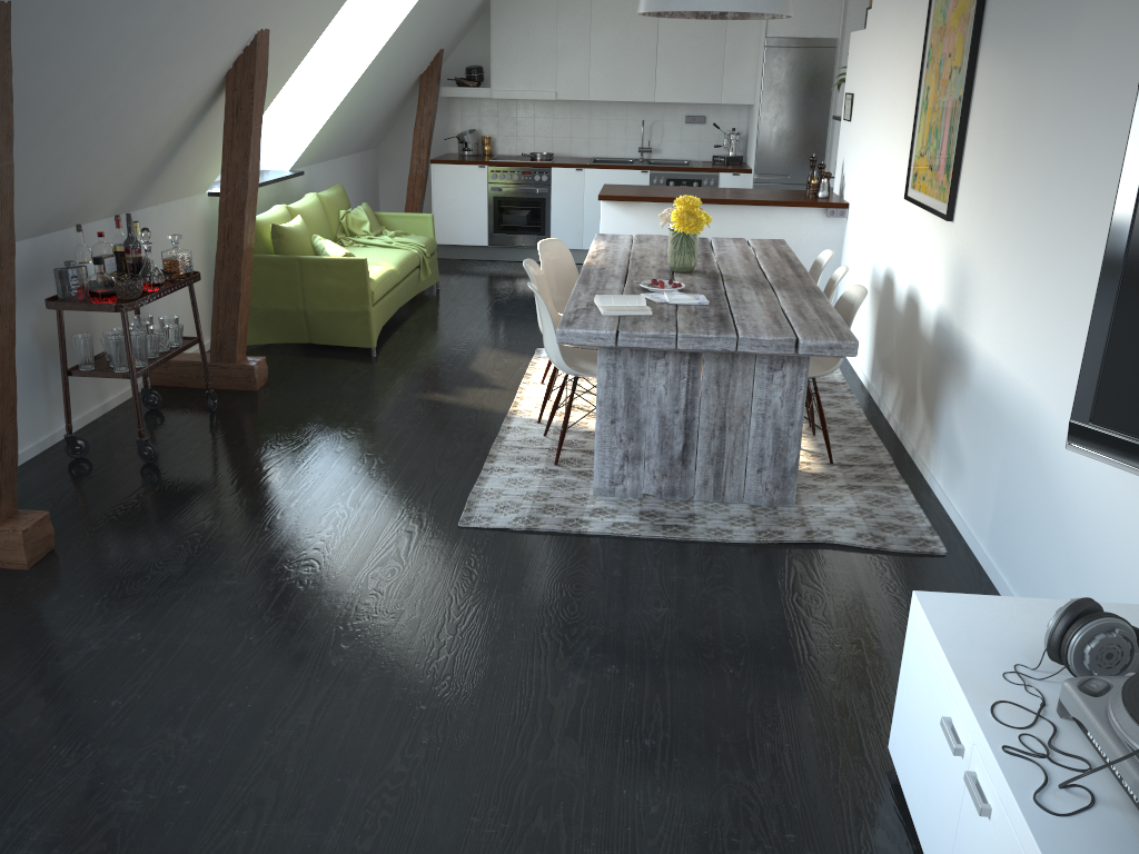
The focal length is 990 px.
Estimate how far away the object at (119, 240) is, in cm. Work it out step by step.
Endpoints: (119, 214), (118, 273)
Actual span ≈ 27.8 cm
Span in pixels = √((119 - 118)² + (273 - 214)²) = 59 px
Distance = focal length × actual span / span in pixels = 990 × 27.8 / 59 = 466.5 cm
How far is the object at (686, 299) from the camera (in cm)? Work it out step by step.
Endpoints: (665, 298), (707, 299)
Actual span ≈ 18.0 cm
Span in pixels = √((707 - 665)² + (299 - 298)²) = 42 px
Distance = focal length × actual span / span in pixels = 990 × 18.0 / 42 = 424.3 cm
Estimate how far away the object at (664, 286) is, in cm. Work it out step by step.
Endpoints: (639, 285), (684, 285)
Actual span ≈ 20.4 cm
Span in pixels = 684 - 639 = 45 px
Distance = focal length × actual span / span in pixels = 990 × 20.4 / 45 = 448.8 cm
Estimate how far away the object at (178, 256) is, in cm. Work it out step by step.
Endpoints: (174, 234), (178, 278)
Actual span ≈ 21.5 cm
Span in pixels = √((178 - 174)² + (278 - 234)²) = 44 px
Distance = focal length × actual span / span in pixels = 990 × 21.5 / 44 = 483.8 cm
